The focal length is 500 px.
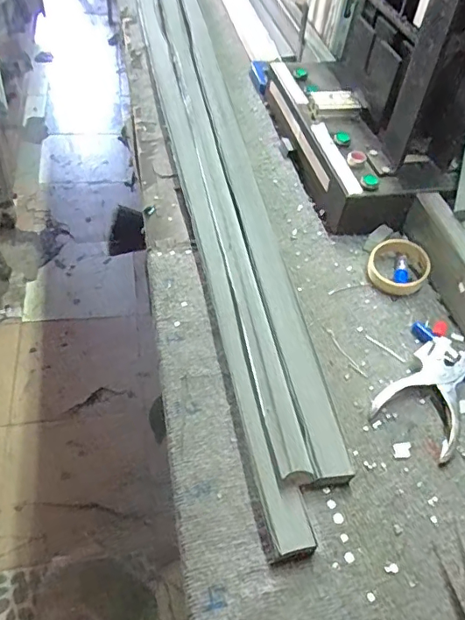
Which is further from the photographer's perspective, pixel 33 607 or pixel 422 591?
pixel 33 607

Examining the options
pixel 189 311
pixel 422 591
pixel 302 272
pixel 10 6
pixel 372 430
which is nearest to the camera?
pixel 422 591

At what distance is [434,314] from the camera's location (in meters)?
0.723

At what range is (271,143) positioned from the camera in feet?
3.247

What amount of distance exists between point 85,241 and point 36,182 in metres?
0.547

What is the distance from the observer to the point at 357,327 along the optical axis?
2.308 feet

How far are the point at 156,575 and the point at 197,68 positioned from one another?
1.249m

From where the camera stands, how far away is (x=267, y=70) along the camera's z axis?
1096 millimetres

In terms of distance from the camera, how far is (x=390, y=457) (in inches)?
22.82

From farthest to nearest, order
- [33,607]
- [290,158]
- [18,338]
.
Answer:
[18,338], [33,607], [290,158]

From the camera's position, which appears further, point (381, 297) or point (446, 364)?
point (381, 297)

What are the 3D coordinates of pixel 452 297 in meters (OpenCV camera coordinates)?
(0.305, -0.018, 0.703)

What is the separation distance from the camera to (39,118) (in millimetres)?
2610

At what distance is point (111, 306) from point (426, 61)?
1429 mm

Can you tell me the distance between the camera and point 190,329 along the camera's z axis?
2.215ft

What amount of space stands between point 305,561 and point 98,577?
0.971 meters

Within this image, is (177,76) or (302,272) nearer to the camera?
(302,272)

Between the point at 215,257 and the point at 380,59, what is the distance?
46.8 cm

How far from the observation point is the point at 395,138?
779 millimetres

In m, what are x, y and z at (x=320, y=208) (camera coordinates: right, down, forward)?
(0.151, -0.173, 0.861)

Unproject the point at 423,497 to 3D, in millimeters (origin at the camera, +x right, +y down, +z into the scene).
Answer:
(206, 202, 551)

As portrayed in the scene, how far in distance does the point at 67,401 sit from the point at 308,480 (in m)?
1.242

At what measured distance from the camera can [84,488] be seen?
56.53 inches
